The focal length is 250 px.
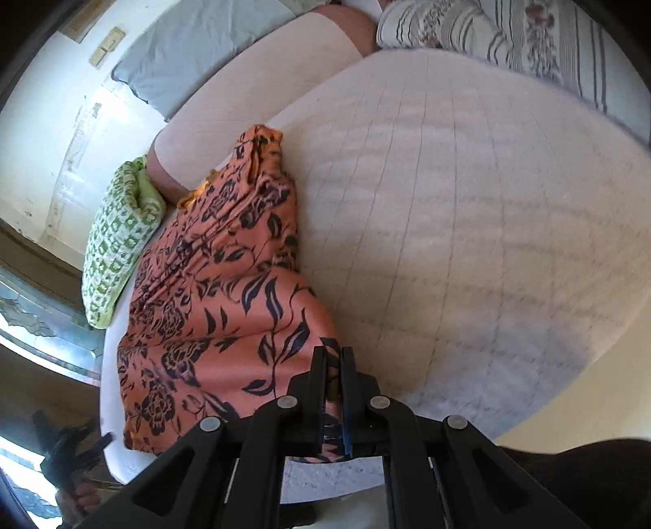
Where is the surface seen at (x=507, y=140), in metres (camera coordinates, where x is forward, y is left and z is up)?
(0.152, -0.157, 0.127)

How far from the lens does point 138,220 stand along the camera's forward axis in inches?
20.99

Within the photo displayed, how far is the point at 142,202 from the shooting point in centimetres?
56.5

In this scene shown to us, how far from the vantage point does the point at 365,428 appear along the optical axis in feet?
0.228

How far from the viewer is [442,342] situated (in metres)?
0.134

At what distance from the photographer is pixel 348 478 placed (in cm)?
12.9

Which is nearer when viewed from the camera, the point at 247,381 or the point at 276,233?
the point at 247,381

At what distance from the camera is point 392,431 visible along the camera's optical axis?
6.2 cm

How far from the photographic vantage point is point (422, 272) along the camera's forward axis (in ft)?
0.514

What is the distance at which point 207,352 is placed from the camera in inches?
7.18

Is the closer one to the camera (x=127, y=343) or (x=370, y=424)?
(x=370, y=424)

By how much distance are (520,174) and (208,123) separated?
0.708 metres

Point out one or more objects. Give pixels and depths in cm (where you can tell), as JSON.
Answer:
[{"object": "grey pillow", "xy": [195, 49]}, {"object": "orange floral garment", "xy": [228, 296], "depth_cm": 21.5}, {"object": "pale quilted mattress", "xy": [467, 227], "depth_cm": 14.9}, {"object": "green patterned pillow", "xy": [118, 240], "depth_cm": 53.0}]

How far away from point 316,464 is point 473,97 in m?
0.391

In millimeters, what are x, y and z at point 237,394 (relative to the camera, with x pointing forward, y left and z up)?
(162, 67, -80)

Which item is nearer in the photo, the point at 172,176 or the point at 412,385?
the point at 412,385

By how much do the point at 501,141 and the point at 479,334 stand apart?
6.77 inches

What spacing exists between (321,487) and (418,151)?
291 mm
